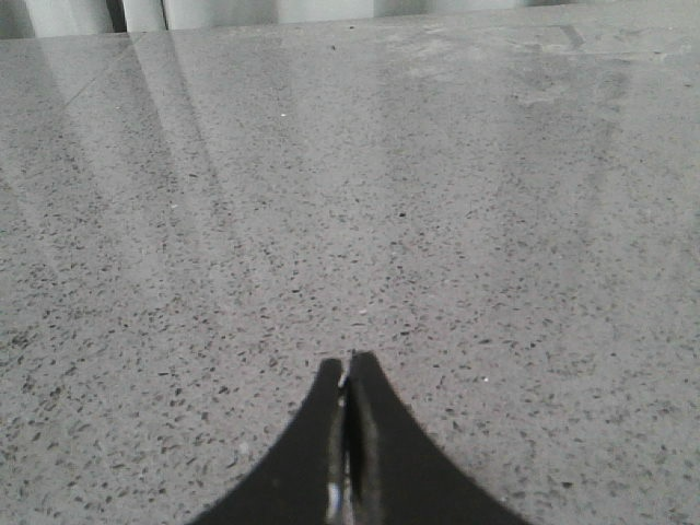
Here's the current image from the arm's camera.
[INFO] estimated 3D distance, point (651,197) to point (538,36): 29.7 cm
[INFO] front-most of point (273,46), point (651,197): point (651,197)
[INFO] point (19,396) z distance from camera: 18.3 cm
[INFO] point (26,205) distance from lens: 29.2 cm
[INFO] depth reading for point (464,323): 20.1 cm
